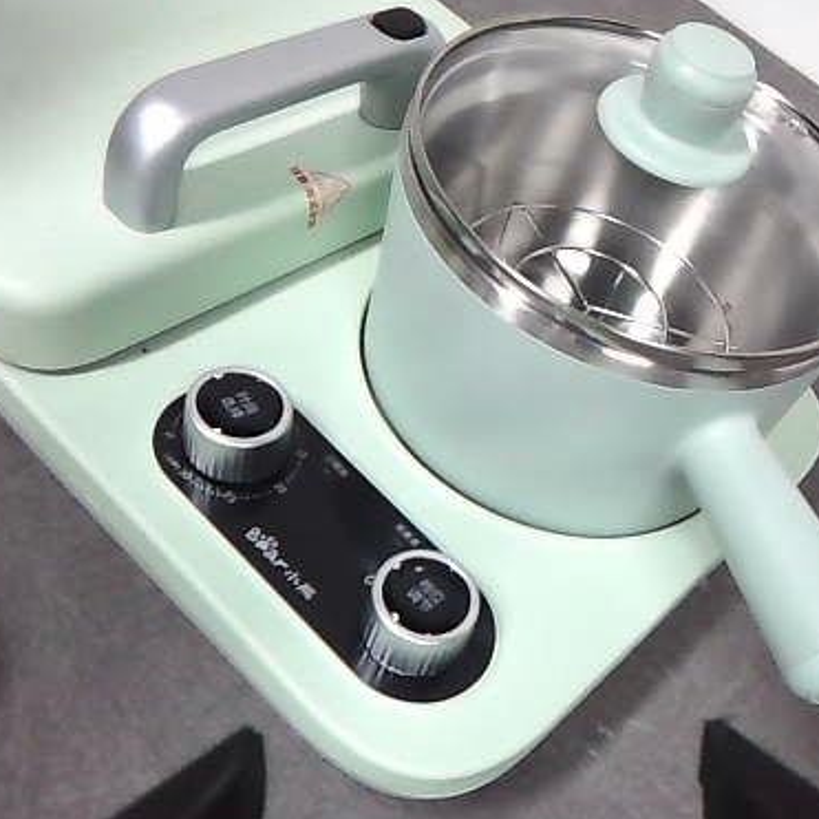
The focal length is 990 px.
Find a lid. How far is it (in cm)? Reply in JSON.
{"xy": [672, 257], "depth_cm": 36.7}
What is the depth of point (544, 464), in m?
0.313
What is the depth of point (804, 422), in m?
0.403
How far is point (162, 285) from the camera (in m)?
0.326
